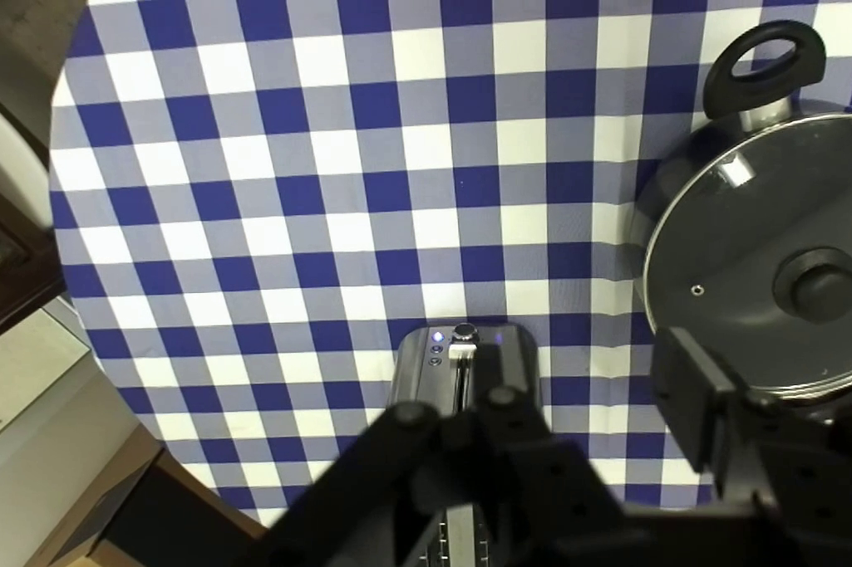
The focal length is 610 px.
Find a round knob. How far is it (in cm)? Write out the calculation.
Location: (826, 289)
Endpoints: (815, 267), (836, 319)
Size in the image = √((836 − 815)² + (319 − 267)²) = 56 px
Real size ≈ 4.0 cm
Distance = focal length × real size ÷ size in the image = 610 × 4.0 ÷ 56 = 43.6 cm
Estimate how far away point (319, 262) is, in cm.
62.6
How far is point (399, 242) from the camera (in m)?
0.608
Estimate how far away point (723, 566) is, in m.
0.086
